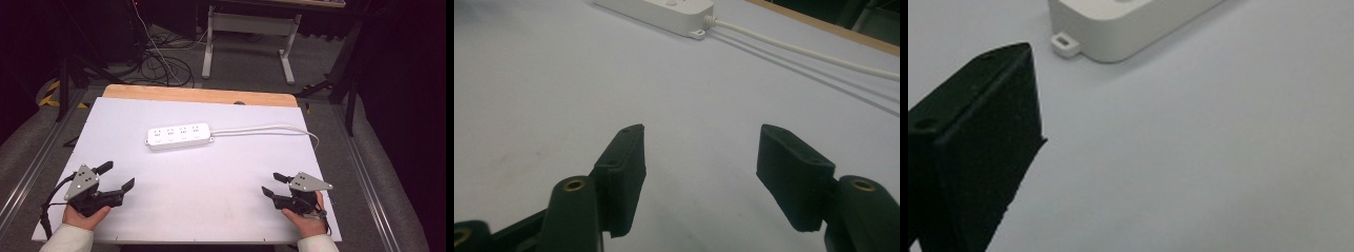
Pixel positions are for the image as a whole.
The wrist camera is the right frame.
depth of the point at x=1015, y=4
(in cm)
31.7 centimetres
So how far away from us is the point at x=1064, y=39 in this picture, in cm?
27.1 centimetres
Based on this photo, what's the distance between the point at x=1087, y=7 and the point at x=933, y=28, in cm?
12.8 centimetres
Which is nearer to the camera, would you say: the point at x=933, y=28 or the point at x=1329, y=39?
The point at x=1329, y=39
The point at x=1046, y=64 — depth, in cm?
26.8 centimetres
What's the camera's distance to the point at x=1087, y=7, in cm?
25.0 centimetres
